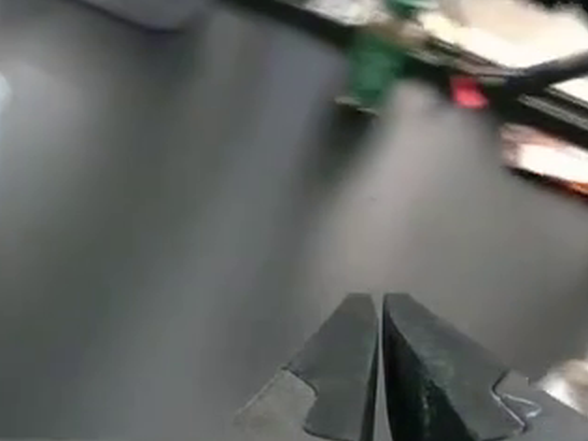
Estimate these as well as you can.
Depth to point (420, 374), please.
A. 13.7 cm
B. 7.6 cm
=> B.
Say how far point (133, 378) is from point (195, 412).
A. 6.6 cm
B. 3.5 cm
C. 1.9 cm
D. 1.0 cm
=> B.
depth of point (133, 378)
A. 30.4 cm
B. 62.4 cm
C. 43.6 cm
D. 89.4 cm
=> A.
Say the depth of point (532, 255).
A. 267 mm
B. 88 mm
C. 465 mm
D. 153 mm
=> C.
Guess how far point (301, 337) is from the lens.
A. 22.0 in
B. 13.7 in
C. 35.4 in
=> B.
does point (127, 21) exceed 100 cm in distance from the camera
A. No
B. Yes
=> A.
